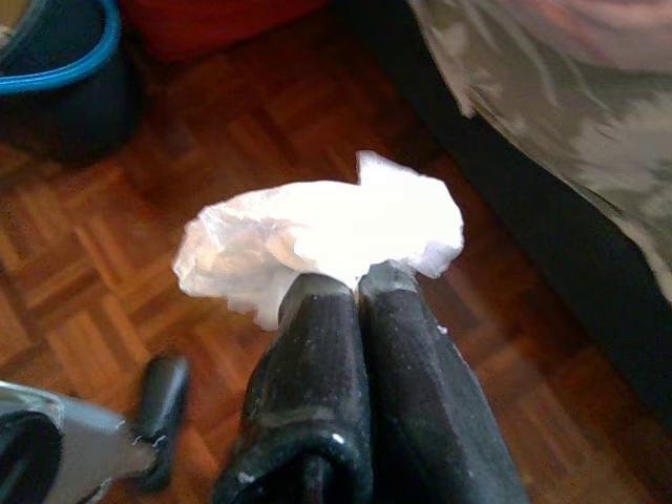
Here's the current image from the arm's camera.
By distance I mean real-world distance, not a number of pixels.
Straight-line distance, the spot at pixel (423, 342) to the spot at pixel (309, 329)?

17 mm

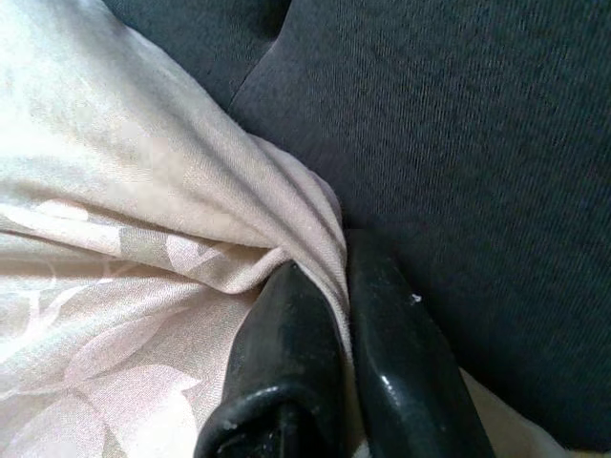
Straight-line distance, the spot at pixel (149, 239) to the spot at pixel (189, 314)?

20 mm

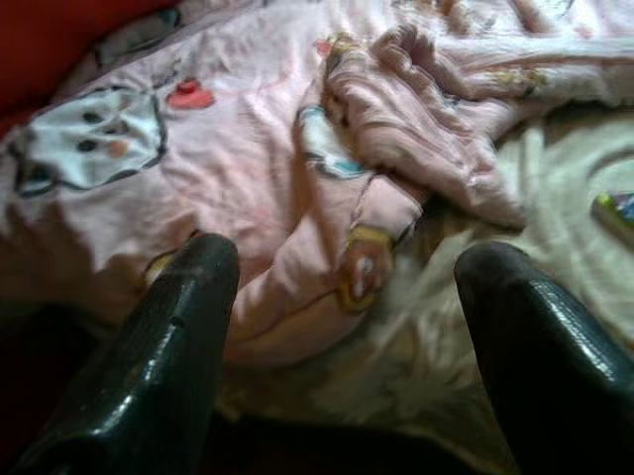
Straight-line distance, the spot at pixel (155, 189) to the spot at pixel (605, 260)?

466 mm

